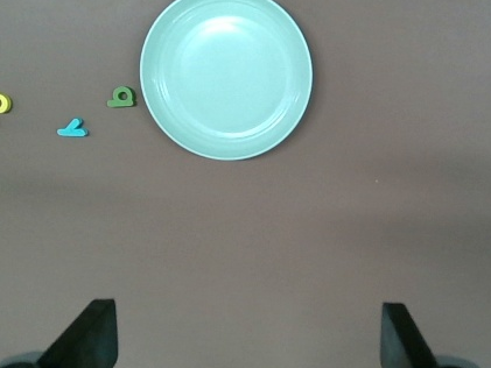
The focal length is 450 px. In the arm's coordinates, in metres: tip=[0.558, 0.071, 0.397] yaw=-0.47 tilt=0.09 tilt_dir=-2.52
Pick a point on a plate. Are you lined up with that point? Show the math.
Plate: pixel (226, 76)
Going straight down, the gripper lands at: (283, 136)
Offset right in the image ≈ -0.068 m
Offset up in the image ≈ 0.071 m
Image right, in the arm's axes = (cos(yaw), sin(yaw)) = (cos(-0.47), sin(-0.47)) = (0.892, -0.453)
Image up, in the arm's axes = (-sin(yaw), cos(yaw)) = (0.453, 0.892)
Move = offset right · image right + offset up · image up = -0.068 · (0.892, -0.453) + 0.071 · (0.453, 0.892) = (-0.028, 0.094) m
New position = tip + move = (0.558, 0.071) + (-0.028, 0.094) = (0.530, 0.165) m
Distance to move = √((-0.028)² + 0.094²) = 0.098 m
Lined up (within 0.02 m)? 0.098 ≥ 0.02, so no
